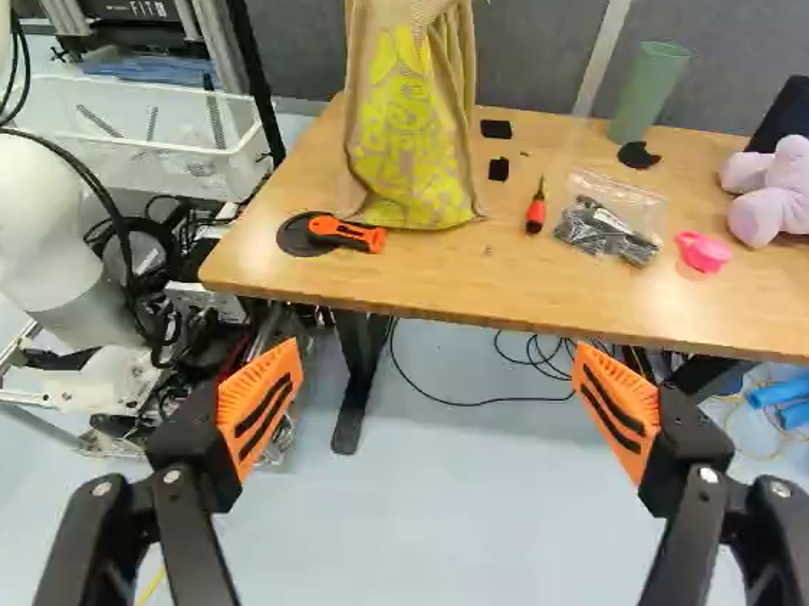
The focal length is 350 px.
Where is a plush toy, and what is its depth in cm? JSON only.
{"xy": [801, 190], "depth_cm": 47.7}
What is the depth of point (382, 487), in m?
0.84
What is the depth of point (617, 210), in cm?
54.2
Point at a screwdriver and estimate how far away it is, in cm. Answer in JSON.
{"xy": [535, 211], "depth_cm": 49.0}
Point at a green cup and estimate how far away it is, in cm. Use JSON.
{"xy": [660, 63], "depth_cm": 59.2}
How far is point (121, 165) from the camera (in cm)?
59.4
